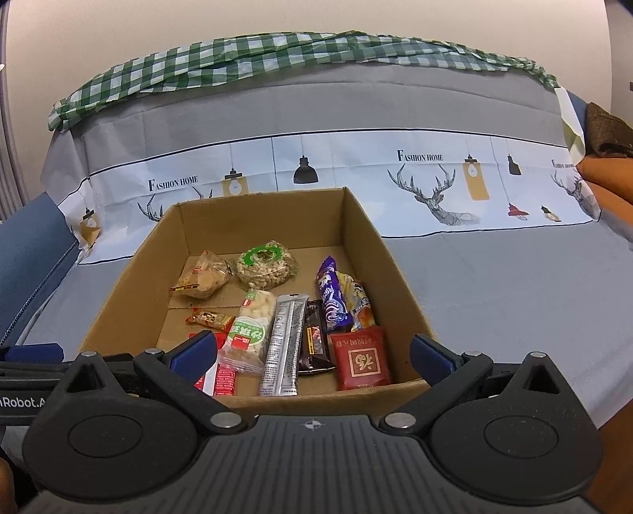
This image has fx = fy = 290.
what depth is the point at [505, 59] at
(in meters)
Approx. 0.618 m.
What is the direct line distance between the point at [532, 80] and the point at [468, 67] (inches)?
Approx. 12.2 in.
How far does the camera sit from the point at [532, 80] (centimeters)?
Approx. 64.9 cm.
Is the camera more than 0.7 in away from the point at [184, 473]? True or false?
True.
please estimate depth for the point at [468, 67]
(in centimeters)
Approx. 62.2 cm.
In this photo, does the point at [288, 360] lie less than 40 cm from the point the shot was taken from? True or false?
True.
